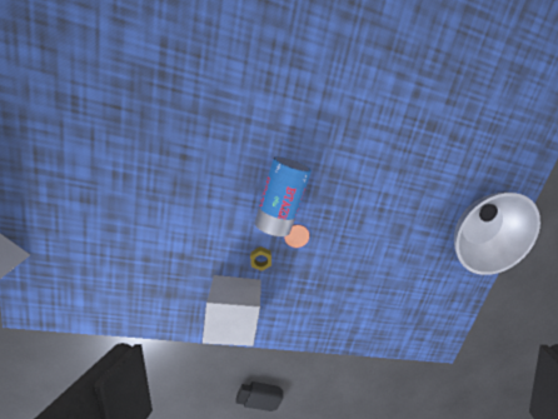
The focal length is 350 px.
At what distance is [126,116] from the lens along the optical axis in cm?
30.0

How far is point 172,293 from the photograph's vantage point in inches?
14.15

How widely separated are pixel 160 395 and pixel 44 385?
0.365 ft

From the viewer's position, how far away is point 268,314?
37.2 cm

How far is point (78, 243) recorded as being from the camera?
13.31 inches

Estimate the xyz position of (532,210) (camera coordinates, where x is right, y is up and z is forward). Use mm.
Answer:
(248, -1, 303)

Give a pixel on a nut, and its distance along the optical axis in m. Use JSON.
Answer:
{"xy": [260, 264], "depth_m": 0.344}

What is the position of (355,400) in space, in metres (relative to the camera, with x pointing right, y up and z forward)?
(0.102, -0.250, 0.427)

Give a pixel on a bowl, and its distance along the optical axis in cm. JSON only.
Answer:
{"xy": [497, 234], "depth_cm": 33.9}

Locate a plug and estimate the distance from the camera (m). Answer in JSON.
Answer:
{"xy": [259, 397], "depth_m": 0.393}

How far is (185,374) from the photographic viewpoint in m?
0.398

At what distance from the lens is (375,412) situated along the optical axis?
1.432 feet

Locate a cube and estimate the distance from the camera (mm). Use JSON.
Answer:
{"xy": [232, 310], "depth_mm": 314}

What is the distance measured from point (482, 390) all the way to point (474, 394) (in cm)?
1.2

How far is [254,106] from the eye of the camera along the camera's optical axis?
0.297 meters

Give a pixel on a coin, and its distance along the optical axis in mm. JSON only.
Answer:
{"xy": [297, 237], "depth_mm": 338}

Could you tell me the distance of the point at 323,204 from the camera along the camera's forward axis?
1.077 ft

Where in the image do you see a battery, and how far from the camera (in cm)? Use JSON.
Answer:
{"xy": [282, 196], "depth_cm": 29.0}
